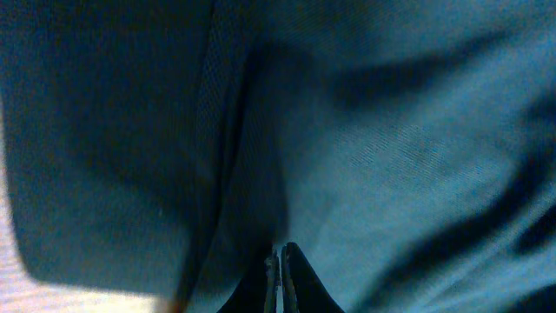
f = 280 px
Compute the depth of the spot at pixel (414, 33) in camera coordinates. 8.2 cm
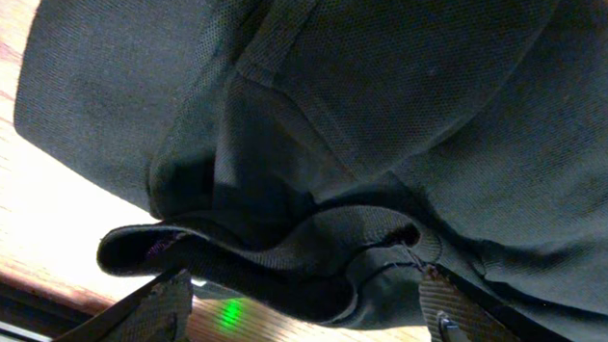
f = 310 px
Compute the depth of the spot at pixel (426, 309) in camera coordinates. 9.6 cm
